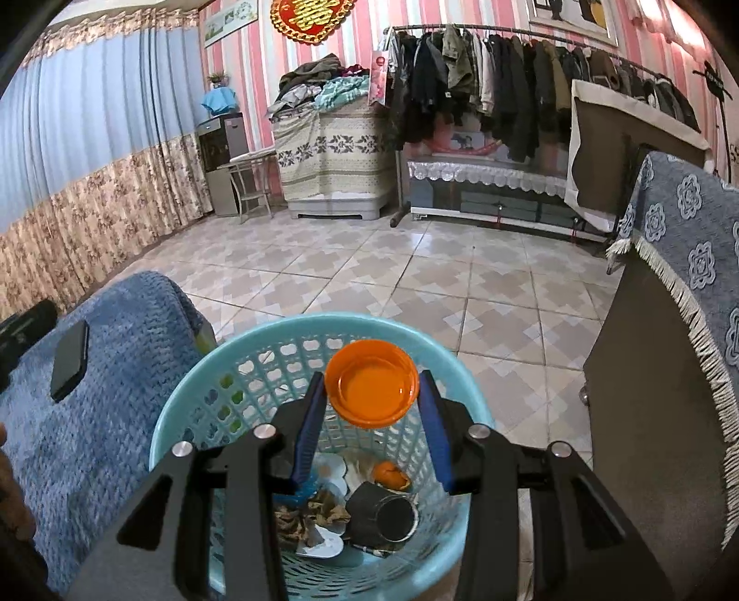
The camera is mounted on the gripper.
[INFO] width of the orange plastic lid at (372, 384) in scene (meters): 0.04
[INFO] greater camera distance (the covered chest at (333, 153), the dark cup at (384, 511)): covered chest
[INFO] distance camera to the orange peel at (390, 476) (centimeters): 32
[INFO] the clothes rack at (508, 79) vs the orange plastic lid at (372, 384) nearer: orange plastic lid
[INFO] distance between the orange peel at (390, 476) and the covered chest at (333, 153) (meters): 1.82
